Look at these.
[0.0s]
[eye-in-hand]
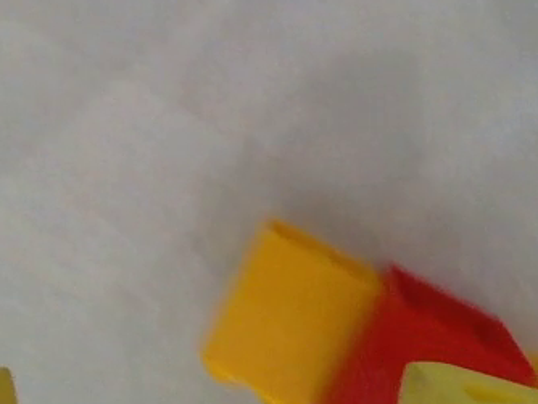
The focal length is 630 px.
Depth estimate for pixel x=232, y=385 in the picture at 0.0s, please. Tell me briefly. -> About 17.7 cm from the camera.
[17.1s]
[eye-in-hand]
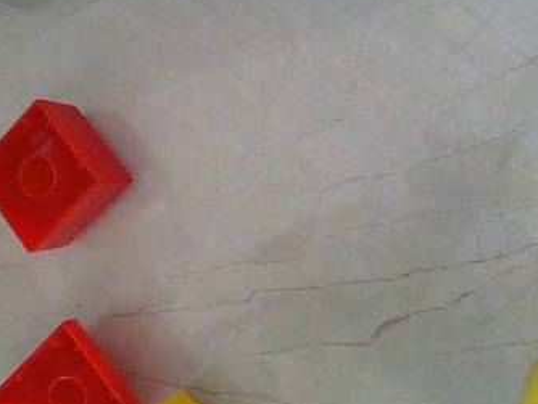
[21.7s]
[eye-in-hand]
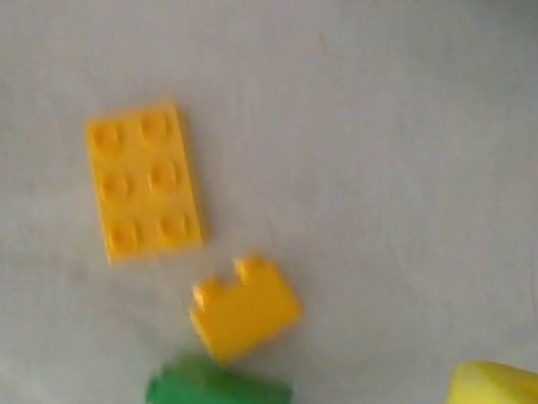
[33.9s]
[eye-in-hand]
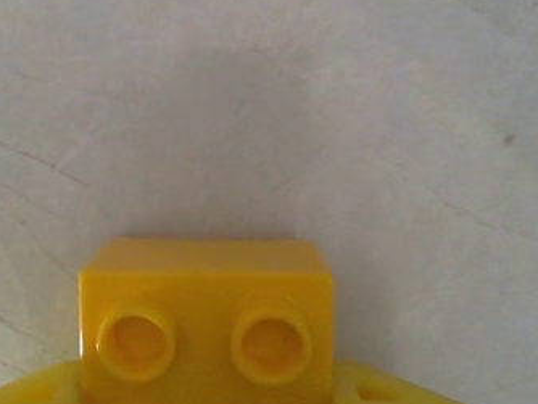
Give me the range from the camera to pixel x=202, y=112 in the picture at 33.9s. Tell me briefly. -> Its depth is about 9.8 cm.
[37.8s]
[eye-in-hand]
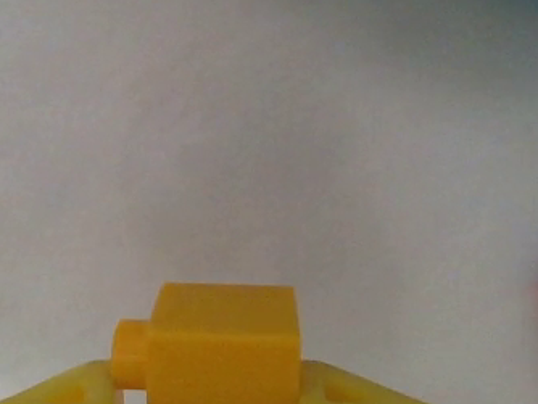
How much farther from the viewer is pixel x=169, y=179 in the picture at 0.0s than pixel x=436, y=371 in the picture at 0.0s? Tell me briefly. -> 8.0 cm behind.
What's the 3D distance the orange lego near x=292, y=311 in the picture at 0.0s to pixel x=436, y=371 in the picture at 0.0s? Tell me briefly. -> About 6.8 cm apart.
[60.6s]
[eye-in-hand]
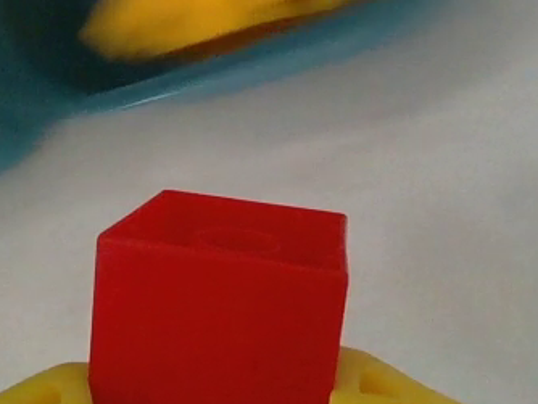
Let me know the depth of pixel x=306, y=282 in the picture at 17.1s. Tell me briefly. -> Approximately 17.6 cm.
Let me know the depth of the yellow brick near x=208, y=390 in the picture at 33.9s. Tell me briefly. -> 7.9 cm from the camera.
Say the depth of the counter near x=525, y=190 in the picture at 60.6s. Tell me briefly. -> Depth: 19.2 cm.
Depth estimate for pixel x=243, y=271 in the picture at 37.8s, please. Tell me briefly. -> It's about 13.0 cm away.
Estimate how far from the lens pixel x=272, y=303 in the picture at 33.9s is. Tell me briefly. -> It's 7.7 cm away.
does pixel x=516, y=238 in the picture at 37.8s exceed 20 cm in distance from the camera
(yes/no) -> No.
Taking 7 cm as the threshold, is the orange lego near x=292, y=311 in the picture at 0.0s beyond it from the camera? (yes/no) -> Yes.
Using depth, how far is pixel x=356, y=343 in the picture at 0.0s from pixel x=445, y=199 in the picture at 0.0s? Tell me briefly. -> About 4.2 cm, straight-line.
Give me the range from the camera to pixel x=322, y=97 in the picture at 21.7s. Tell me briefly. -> 21.5 cm, roughly.
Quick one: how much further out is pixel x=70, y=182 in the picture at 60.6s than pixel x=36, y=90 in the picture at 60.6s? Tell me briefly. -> It's 4.0 cm farther away.
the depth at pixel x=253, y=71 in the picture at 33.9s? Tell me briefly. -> Close to 9.8 cm.
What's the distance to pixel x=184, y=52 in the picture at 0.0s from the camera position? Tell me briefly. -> Pixel x=184, y=52 in the picture at 0.0s sits about 16.3 cm away.
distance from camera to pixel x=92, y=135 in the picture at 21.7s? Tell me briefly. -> It's about 19.9 cm away.
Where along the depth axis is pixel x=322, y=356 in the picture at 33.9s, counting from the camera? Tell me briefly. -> Roughly 8.0 cm.
